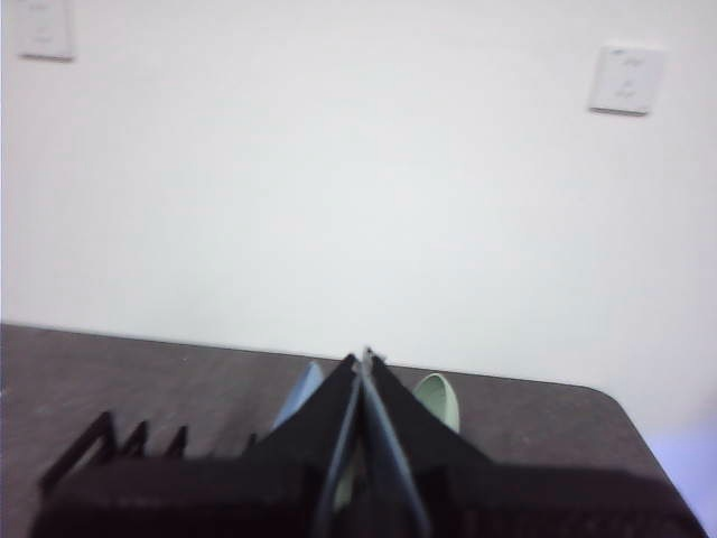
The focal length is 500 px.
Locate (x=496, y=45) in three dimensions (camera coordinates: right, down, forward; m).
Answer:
(0.182, -0.312, 0.712)

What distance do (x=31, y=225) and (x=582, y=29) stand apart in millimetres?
922

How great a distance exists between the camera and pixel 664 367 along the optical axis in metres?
0.877

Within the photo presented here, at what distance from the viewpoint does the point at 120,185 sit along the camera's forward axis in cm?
82.5

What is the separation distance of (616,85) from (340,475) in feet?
2.552

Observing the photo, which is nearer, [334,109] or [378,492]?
[378,492]

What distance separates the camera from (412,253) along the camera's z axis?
83.7 cm

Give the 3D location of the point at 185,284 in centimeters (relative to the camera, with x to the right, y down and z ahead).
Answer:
(-32.0, 3.0, 89.2)

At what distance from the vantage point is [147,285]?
0.899 m

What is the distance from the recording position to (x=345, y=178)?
796 mm

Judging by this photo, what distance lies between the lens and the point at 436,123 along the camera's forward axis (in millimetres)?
757

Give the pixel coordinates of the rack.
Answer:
(113,443)

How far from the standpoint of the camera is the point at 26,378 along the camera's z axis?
0.808 metres

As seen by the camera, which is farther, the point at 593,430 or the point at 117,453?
the point at 593,430

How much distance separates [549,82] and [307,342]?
581mm

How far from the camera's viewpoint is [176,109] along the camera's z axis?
2.535 feet

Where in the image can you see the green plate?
[439, 401]

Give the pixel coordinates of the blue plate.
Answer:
(297, 405)

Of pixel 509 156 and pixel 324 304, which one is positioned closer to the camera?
pixel 509 156

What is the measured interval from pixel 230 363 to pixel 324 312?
0.642ft
